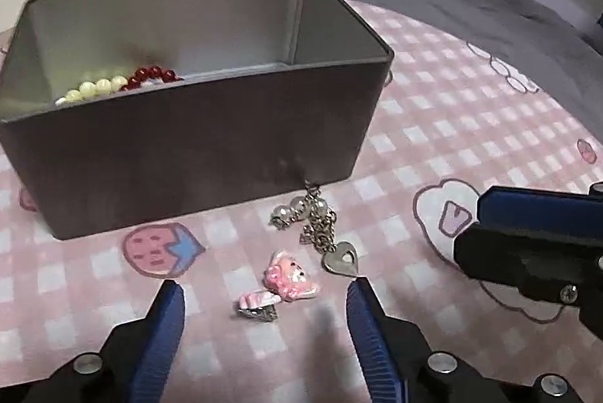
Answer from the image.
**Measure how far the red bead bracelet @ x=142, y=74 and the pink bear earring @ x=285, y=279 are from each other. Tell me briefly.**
5.0 inches or so.

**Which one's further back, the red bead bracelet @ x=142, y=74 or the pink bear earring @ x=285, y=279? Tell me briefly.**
The red bead bracelet.

